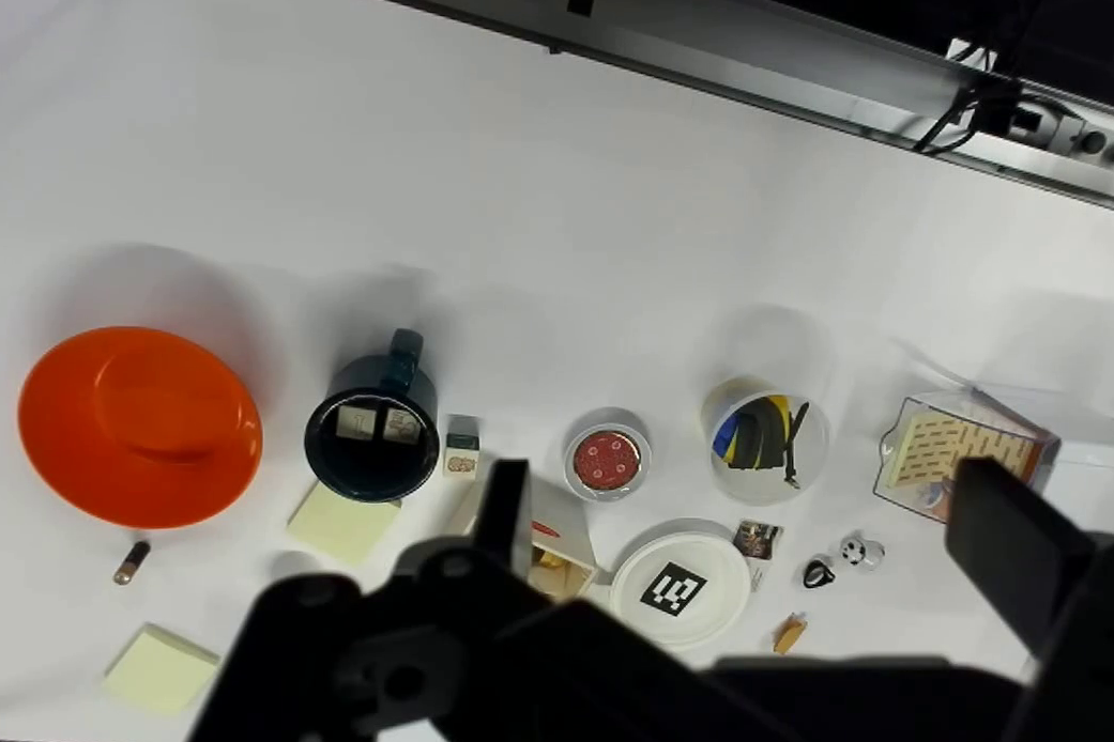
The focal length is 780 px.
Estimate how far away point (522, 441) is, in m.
0.75
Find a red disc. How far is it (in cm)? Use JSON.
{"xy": [606, 461], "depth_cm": 75.7}
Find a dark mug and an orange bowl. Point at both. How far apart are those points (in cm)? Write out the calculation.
Dark mug: pixel (372, 466), depth ≈ 66.4 cm
Orange bowl: pixel (139, 421), depth ≈ 66.8 cm
Offset in the image plane ≈ 20.3 cm
Depth offset = 66.8 - 66.4 = 0.4 cm
Distance = √(offset in the image plane² + depth offset²) = √(20.3² + 0.4²) = 20.3 cm
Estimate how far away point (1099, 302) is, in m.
0.78
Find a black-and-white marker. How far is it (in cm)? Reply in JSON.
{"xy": [675, 589], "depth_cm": 83.7}
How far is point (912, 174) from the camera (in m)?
0.70
